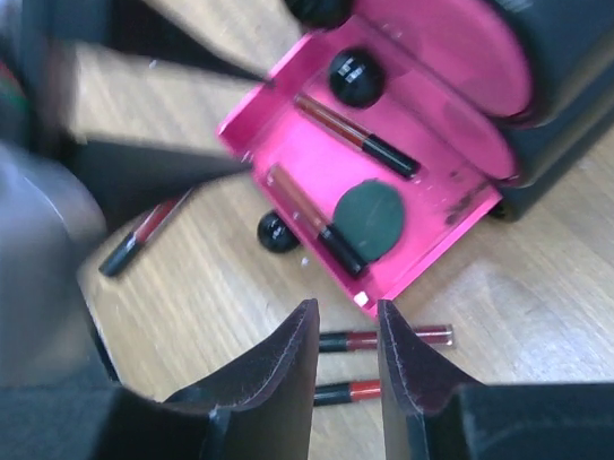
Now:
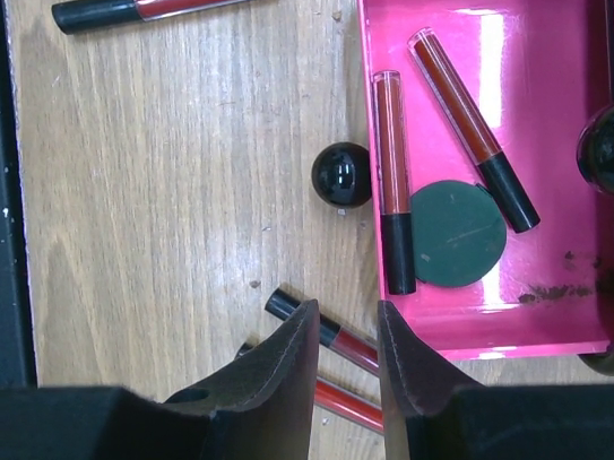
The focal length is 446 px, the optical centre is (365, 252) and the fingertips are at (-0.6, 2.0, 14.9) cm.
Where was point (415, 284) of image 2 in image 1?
[364, 262]
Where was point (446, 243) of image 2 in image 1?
[367, 225]
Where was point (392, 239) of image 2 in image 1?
[333, 246]
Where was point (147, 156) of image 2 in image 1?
[180, 314]
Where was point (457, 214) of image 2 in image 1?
[361, 204]
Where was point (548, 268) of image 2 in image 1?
[446, 189]
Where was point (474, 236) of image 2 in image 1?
[380, 207]
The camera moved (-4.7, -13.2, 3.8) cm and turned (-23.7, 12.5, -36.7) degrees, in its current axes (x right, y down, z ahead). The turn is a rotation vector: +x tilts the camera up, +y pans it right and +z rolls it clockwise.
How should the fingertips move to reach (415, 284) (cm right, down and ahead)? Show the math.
In image 1: (364, 262)
Lens distortion: small
Without the rotation = (364, 262) rotated by (23.7, -12.5, 36.7) degrees = (323, 43)
Shift in y = 43 - 284 = -241 px
Pixels from centre = 43 - 252 = -209 px
Depth = (focal length * move down - pixels from centre * move ahead) / shift = (446 * (-13.2) - (-209) * 3.8) / (-241) = (-5887.2 - (-794.2)) / (-241) = -5093 / (-241) = 21.1 cm
Right of the camera = (x - centre x) * depth / focal length = (415 - 365) * 21.1 / 446 = 2.4 cm
Down from the camera = (y - centre y) * depth / focal length = (284 - 252) * 21.1 / 446 = 1.5 cm
Offset = (right, down, depth) - fingertips = (2.4, 1.5, 21.1) - (-0.6, 2.0, 14.9) = (3.0, -0.5, 6.2) cm
If I closed now, would that point be between the fingertips? no
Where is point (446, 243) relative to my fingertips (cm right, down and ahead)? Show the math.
In image 1: (367, 225)
Lens distortion: small
Without the rotation = (367, 225) rotated by (23.7, -12.5, 36.7) degrees = (350, 9)
Shift in y = 9 - 243 = -234 px
Pixels from centre = 9 - 252 = -243 px
Depth = (focal length * move down - pixels from centre * move ahead) / shift = (446 * (-13.2) - (-243) * 3.8) / (-234) = (-5887.2 - (-923.4)) / (-234) = -4963.8 / (-234) = 21.2 cm
Right of the camera = (x - centre x) * depth / focal length = (446 - 365) * 21.2 / 446 = 3.9 cm
Down from the camera = (y - centre y) * depth / focal length = (243 - 252) * 21.2 / 446 = -0.4 cm
Offset = (right, down, depth) - fingertips = (3.9, -0.4, 21.2) - (-0.6, 2.0, 14.9) = (4.5, -2.4, 6.3) cm
If I closed now, would that point be between the fingertips? no
